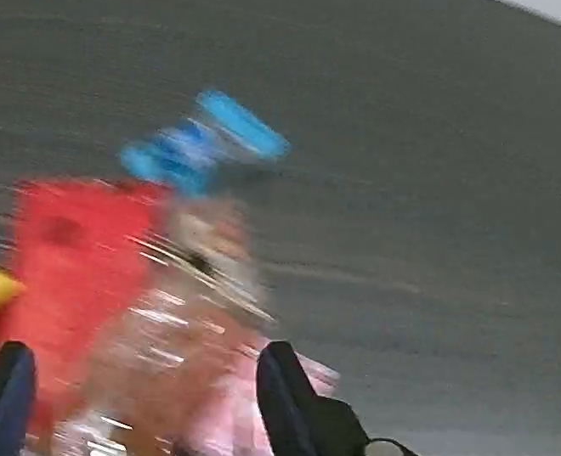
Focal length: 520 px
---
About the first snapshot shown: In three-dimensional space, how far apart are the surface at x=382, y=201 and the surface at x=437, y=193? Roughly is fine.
35 millimeters.
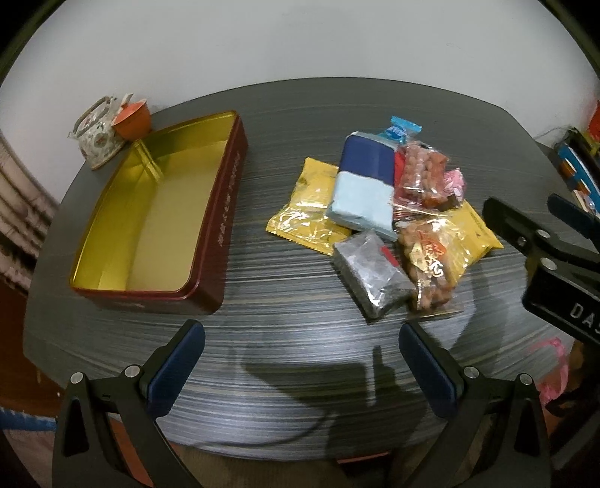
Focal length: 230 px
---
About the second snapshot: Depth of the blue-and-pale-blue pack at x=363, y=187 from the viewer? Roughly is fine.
187 millimeters.
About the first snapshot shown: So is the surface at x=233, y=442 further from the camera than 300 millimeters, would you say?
Nope.
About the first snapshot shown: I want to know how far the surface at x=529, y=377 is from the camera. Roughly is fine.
214 millimeters.
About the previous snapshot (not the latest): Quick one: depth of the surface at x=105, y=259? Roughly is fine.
185 millimeters.
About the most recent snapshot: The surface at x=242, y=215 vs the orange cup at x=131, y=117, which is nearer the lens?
The surface at x=242, y=215.
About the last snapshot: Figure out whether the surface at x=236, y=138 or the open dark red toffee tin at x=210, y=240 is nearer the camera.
The open dark red toffee tin at x=210, y=240.
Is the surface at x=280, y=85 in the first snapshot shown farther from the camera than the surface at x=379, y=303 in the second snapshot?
Yep.
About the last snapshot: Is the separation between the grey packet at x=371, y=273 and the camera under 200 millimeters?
Yep.
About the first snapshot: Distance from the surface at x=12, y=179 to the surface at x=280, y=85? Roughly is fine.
152 millimeters.
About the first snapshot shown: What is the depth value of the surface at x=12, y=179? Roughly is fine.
213 millimeters.
